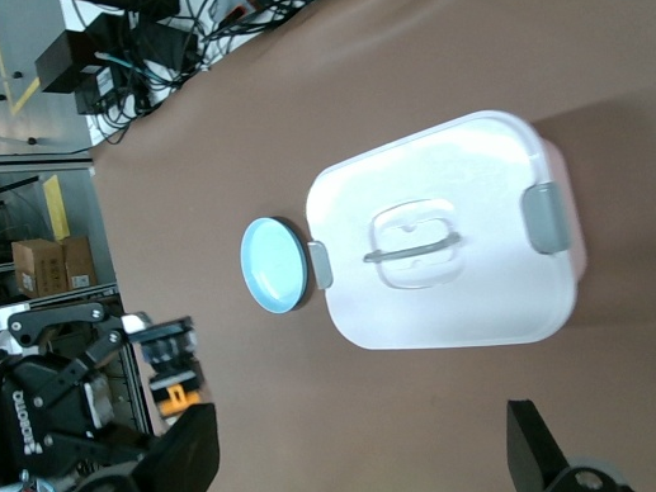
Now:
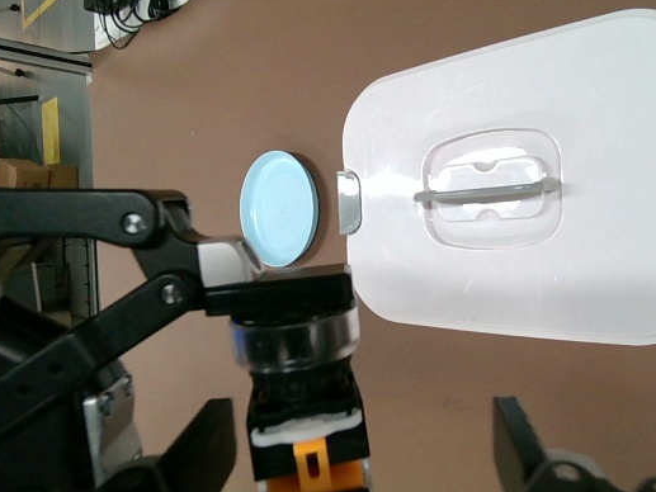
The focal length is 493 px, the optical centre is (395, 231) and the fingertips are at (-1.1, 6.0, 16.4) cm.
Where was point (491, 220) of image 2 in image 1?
[421, 266]
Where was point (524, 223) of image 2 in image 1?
[443, 266]
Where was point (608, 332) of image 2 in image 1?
[511, 336]
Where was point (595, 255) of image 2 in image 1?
[491, 284]
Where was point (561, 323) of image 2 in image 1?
[481, 334]
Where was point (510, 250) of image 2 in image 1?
[437, 287]
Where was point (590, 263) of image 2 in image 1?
[489, 289]
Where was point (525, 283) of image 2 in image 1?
[451, 309]
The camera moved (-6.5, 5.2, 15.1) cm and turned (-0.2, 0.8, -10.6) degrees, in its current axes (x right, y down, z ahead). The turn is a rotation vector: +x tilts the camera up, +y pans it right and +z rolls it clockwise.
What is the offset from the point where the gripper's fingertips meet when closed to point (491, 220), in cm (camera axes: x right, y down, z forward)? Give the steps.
In image 1: (421, 266)
Lens distortion: small
Without the rotation = (421, 266) rotated by (0.2, -0.8, 10.6) degrees = (407, 268)
Disparity in x = 407 - 491 = -84 px
Pixels from centre = 407 - 395 = 12 px
Depth = (focal length × move right - pixels from centre × move ahead) / disparity = (493 × (-6.5) - 12 × 15.1) / (-84) = (-3204.5 - 181.2) / (-84) = -3385.7 / (-84) = 40.3 cm
Right of the camera = (x - centre x) × depth / focal length = (491 - 395) × 40.3 / 493 = 7.8 cm
Down from the camera = (y - centre y) × depth / focal length = (220 - 231) × 40.3 / 493 = -0.9 cm
From the fingertips = (right, down, depth) - fingertips = (7.8, -0.9, 40.3) - (-1.1, 6.0, 16.4) = (8.9, -6.9, 23.9) cm
Would closing now pinch that exact spot? no
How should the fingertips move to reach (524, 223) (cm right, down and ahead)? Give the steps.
In image 1: (443, 266)
Lens distortion: small
Without the rotation = (443, 266) rotated by (0.2, -0.8, 10.6) degrees = (429, 272)
Disparity in x = 429 - 524 = -95 px
Pixels from centre = 429 - 395 = 34 px
Depth = (focal length × move right - pixels from centre × move ahead) / disparity = (493 × (-6.5) - 34 × 15.1) / (-95) = (-3204.5 - 513.4) / (-95) = -3717.9 / (-95) = 39.1 cm
Right of the camera = (x - centre x) × depth / focal length = (524 - 395) × 39.1 / 493 = 10.2 cm
Down from the camera = (y - centre y) × depth / focal length = (223 - 231) × 39.1 / 493 = -0.6 cm
From the fingertips = (right, down, depth) - fingertips = (10.2, -0.6, 39.1) - (-1.1, 6.0, 16.4) = (11.3, -6.6, 22.7) cm
Would closing now pinch that exact spot? no
